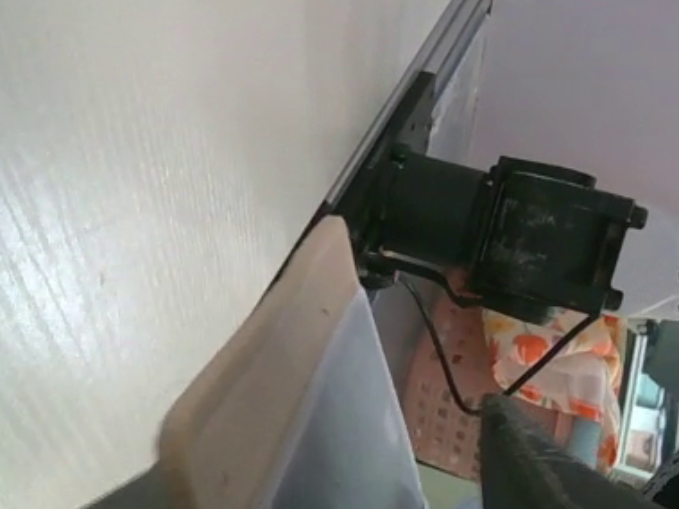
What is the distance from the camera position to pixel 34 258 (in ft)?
0.651

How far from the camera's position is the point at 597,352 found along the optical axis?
0.718 metres

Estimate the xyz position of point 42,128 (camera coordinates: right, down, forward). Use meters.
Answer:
(-0.071, -0.030, 0.190)

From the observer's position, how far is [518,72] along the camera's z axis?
744 millimetres

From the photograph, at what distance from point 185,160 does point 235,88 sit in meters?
0.038

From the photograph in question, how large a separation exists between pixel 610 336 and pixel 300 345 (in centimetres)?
67.0

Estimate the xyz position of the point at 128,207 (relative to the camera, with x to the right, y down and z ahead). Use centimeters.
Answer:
(-6.2, -1.4, 23.3)

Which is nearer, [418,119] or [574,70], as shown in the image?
[418,119]

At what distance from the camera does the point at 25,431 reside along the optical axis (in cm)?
21.3

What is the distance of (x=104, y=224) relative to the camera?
224 mm

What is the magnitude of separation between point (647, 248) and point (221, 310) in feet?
0.779

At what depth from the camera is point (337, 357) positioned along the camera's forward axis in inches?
5.00

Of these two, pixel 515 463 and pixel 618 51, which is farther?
pixel 618 51

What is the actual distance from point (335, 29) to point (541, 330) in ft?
1.303

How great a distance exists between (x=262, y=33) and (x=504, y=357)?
466 millimetres

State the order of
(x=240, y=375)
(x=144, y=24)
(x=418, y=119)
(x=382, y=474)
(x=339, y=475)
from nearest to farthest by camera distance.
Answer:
1. (x=240, y=375)
2. (x=339, y=475)
3. (x=382, y=474)
4. (x=144, y=24)
5. (x=418, y=119)

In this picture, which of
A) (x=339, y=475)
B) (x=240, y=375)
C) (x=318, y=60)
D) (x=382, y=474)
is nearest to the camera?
(x=240, y=375)

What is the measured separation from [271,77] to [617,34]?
0.482 meters

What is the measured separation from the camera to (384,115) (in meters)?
0.470

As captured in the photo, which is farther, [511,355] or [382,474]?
[511,355]

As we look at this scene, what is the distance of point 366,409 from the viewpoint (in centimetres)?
13.7

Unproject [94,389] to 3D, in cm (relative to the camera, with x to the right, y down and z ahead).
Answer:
(-7.6, 4.2, 24.1)

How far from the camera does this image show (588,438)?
0.706m
